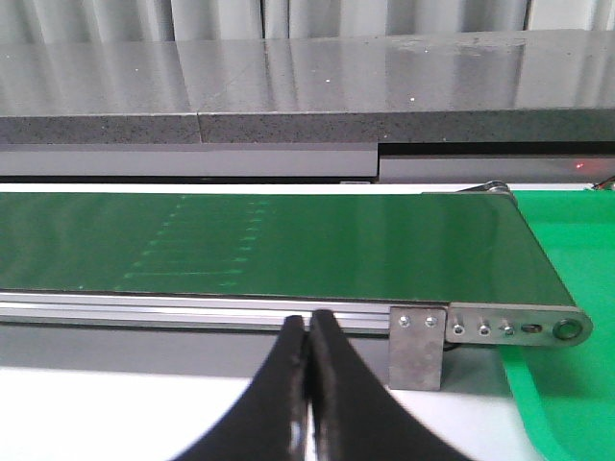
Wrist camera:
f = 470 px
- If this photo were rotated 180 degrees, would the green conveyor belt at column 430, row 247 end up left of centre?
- Yes
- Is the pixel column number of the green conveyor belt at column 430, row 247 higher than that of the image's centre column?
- Yes
